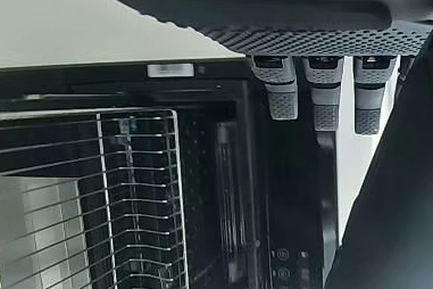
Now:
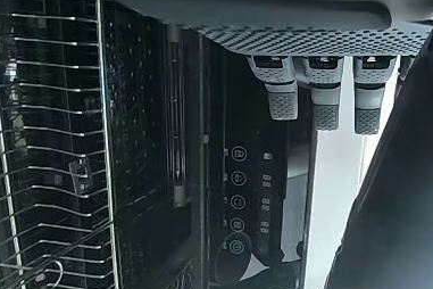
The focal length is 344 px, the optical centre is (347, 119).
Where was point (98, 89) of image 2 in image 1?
[175, 209]
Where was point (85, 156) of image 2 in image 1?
[168, 261]
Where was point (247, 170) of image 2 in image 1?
[290, 266]
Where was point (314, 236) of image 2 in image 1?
out of view
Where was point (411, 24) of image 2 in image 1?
on the gripper
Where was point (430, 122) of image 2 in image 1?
on the gripper
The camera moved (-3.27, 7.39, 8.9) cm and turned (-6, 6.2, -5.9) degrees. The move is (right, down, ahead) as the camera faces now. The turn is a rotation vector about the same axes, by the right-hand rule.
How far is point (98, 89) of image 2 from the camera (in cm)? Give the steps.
Same point in image 1: (175, 209)
Lens distortion: small
Corrected for the turn = (175, 209) rotated by (6, -6.2, 5.9) degrees = (123, 155)
Shift in y = 155 - 89 = 66 px
Pixels from centre = 155 - 119 = 36 px
Depth = (focal length * move down - pixels from centre * move ahead) / shift = (344 * 7.39 - 36 * 8.9) / 66 = (2542.16 - 320.4) / 66 = 2221.76 / 66 = 33.7 cm
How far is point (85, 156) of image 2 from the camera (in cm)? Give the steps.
Same point in image 1: (168, 261)
Lens distortion: small
Corrected for the turn = (168, 261) rotated by (6, -6.2, 5.9) degrees = (113, 207)
Shift in y = 207 - 156 = 51 px
Pixels from centre = 207 - 119 = 88 px
Depth = (focal length * move down - pixels from centre * move ahead) / shift = (344 * 7.39 - 88 * 8.9) / 51 = (2542.16 - 783.2) / 51 = 1758.96 / 51 = 34.5 cm
